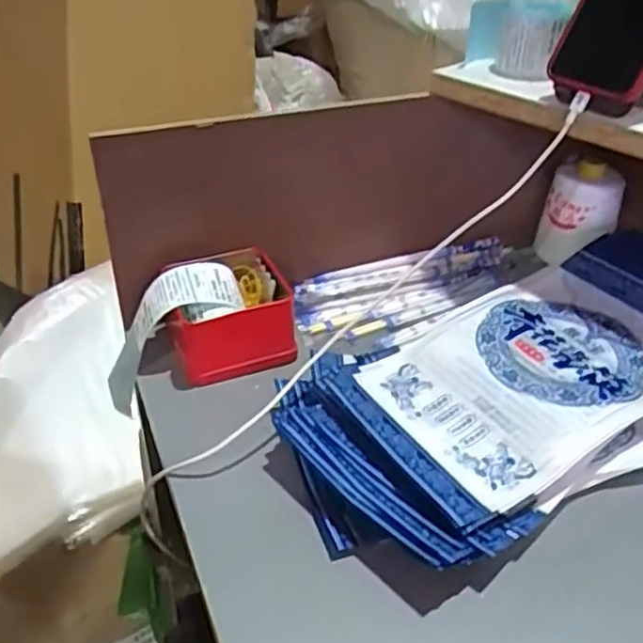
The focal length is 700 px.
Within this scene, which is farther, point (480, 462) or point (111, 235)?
point (111, 235)

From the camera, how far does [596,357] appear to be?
53.9cm

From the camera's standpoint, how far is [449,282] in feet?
2.301

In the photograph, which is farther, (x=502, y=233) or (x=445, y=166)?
(x=502, y=233)

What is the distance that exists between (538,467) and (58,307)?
2.553 feet

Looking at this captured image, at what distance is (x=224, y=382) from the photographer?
584 millimetres

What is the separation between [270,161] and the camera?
0.618 meters

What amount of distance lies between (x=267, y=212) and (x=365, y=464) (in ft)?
0.927

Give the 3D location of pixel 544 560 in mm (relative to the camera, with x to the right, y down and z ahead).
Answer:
(141, 151, 445)

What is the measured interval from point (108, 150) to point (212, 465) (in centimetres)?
26.4

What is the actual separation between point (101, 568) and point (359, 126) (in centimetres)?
54.5

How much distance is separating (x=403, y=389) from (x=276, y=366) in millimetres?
122

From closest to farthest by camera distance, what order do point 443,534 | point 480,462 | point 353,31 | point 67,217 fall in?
point 443,534, point 480,462, point 67,217, point 353,31

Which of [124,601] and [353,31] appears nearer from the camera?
[124,601]

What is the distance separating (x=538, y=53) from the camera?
1.919 feet

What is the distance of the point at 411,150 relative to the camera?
64.0 cm

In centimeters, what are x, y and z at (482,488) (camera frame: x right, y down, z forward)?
(10.5, 10.8, 45.6)

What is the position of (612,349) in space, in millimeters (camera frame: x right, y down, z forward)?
(227, 22, 548)

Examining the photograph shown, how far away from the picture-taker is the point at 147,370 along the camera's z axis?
1.963 feet

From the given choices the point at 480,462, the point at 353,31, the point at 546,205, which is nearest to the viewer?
the point at 480,462

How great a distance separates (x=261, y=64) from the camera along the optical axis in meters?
1.441

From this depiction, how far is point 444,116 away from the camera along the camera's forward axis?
614 mm

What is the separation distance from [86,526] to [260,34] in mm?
1073
